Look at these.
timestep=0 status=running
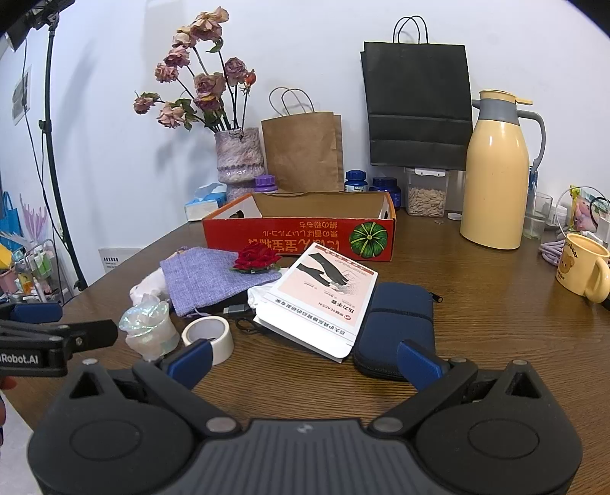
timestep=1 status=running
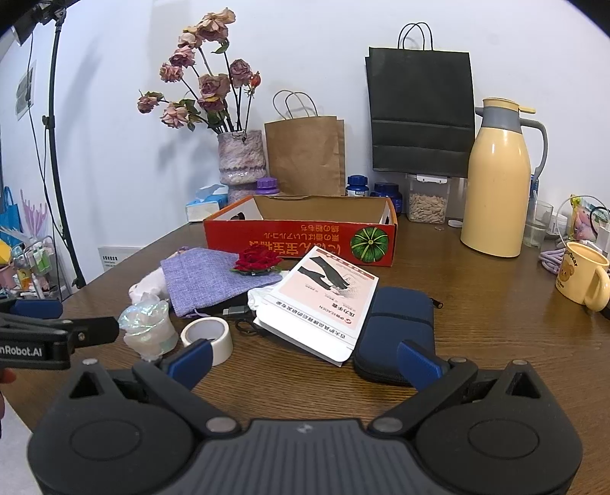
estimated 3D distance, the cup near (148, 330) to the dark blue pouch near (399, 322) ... 24 centimeters
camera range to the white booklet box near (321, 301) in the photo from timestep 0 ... 28 centimeters
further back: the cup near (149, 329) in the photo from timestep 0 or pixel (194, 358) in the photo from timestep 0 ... The cup near (149, 329) in the photo from timestep 0
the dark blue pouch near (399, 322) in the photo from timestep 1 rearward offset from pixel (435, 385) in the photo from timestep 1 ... 19 centimeters
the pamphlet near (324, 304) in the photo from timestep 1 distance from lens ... 28 centimeters
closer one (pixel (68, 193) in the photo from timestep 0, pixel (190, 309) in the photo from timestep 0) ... Pixel (190, 309) in the photo from timestep 0
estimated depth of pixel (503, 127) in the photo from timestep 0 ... 37 centimeters
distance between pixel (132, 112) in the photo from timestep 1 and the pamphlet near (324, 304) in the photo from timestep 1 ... 106 centimeters
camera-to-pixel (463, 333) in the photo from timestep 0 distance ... 27 centimeters
